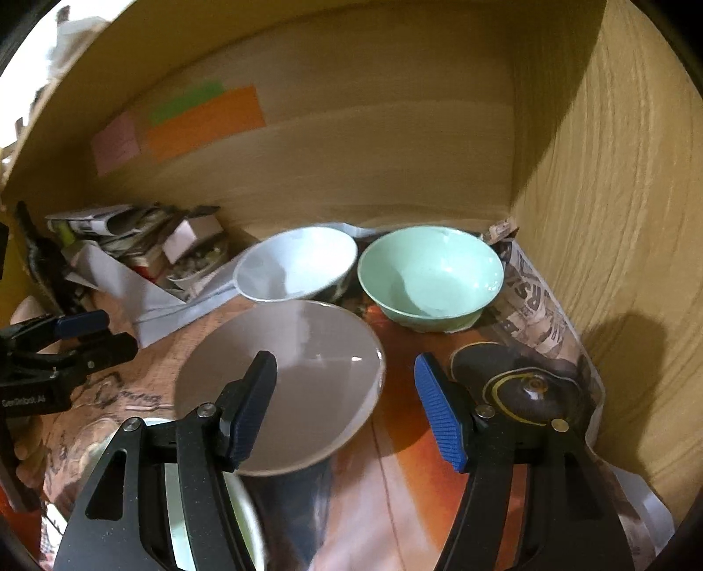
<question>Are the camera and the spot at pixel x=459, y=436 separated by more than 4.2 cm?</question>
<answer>yep</answer>
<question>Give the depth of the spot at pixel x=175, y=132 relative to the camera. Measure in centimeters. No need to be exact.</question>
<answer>around 30 cm</answer>
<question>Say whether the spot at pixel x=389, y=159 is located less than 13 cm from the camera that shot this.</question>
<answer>nope</answer>
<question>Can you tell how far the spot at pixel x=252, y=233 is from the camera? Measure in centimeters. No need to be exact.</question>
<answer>around 40 cm</answer>
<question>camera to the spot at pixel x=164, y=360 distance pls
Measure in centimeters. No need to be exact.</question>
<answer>around 27 cm</answer>
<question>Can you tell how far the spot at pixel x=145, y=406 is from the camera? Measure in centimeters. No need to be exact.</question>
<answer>around 22 cm</answer>
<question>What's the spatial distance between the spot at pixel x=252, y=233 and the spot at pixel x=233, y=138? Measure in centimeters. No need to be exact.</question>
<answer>around 15 cm</answer>
